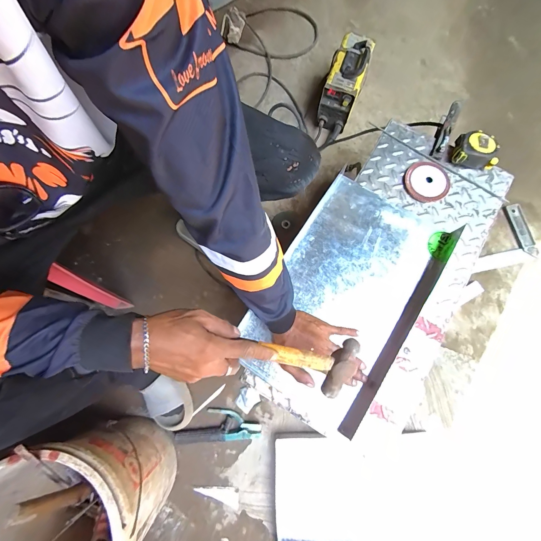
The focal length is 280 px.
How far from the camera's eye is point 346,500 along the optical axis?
2.447 ft

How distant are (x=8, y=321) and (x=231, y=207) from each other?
24.9 centimetres

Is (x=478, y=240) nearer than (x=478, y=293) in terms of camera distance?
Yes

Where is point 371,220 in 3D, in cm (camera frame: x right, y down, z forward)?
(21.6, -10.7, 60.2)

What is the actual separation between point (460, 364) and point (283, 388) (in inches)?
24.11

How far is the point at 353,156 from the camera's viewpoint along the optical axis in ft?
3.260

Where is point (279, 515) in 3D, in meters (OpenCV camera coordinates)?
(0.024, 0.631, 0.726)

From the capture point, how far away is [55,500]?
477 mm

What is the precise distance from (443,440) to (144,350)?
2.762ft

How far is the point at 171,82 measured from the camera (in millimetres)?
177

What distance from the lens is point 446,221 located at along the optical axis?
0.599 metres

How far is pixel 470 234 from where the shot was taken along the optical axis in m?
0.593

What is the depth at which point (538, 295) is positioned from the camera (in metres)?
0.870

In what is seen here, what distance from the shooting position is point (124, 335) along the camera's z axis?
0.317m

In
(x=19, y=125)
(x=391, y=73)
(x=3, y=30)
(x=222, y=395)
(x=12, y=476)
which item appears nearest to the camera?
(x=3, y=30)

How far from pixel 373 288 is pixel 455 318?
46.1 centimetres

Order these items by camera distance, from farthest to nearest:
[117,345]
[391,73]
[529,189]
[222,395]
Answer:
[391,73]
[529,189]
[222,395]
[117,345]

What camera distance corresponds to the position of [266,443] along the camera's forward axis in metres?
0.775

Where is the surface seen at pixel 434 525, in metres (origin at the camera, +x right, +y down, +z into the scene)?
(0.426, 0.664, 0.732)

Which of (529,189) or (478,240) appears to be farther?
(529,189)

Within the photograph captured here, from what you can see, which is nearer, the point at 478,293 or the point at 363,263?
the point at 363,263

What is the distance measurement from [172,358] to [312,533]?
77.4 cm

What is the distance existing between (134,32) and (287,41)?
1.203m
